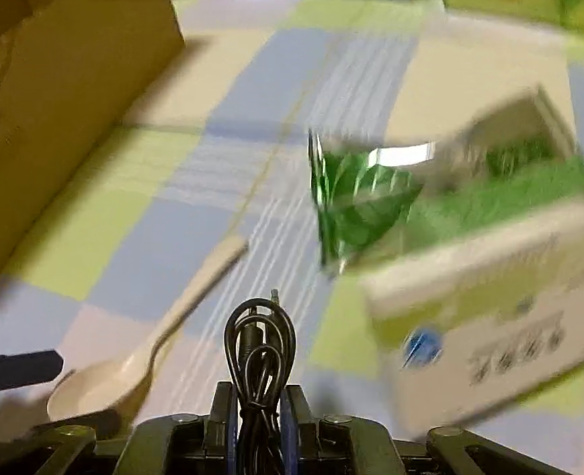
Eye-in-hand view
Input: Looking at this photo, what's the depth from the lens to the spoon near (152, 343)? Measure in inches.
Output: About 10.3 in.
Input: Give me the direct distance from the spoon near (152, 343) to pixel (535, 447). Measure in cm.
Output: About 20.4 cm.
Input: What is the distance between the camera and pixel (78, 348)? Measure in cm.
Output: About 26.8 cm.
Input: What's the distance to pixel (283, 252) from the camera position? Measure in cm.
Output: About 29.7 cm.
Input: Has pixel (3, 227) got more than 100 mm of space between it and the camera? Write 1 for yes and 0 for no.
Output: 1
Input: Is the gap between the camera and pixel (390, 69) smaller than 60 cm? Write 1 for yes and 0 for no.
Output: 1
